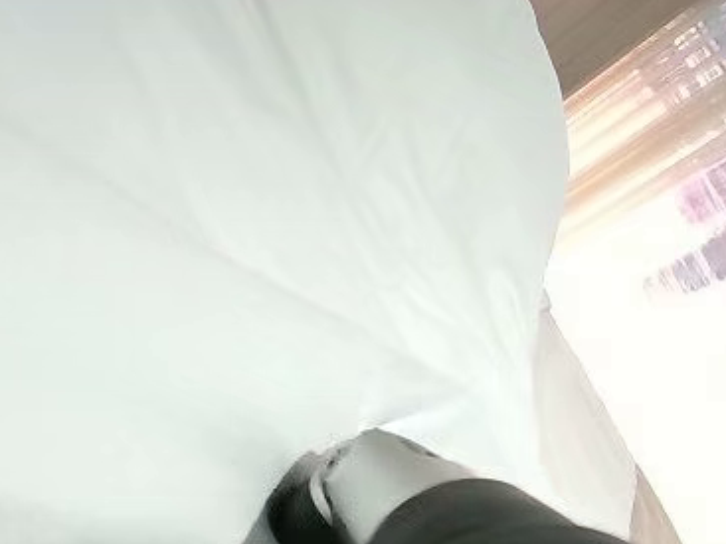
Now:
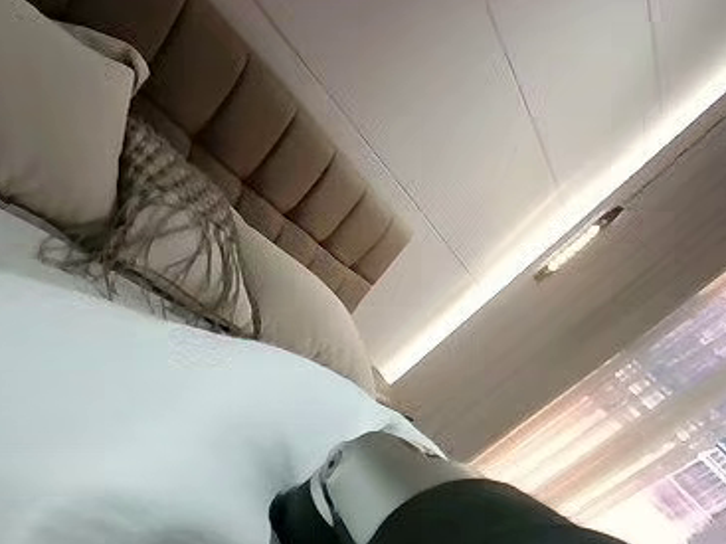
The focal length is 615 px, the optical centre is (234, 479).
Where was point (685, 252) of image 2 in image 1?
out of view
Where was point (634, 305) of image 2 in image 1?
out of view
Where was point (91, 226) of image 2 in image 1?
out of view
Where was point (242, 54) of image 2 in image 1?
out of view
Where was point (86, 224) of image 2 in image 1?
out of view
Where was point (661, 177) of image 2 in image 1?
out of view
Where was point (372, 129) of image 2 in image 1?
out of view
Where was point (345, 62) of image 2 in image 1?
out of view
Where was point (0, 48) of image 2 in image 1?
out of view
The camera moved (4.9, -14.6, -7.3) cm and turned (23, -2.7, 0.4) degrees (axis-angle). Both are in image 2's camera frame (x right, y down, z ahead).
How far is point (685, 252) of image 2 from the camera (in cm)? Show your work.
Same point in image 1: out of view, so can't triangulate
Depth by eye ≈ 227.3 cm
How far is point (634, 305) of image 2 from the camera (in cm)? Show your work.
Same point in image 1: out of view, so can't triangulate
Depth by eye ≈ 240.2 cm
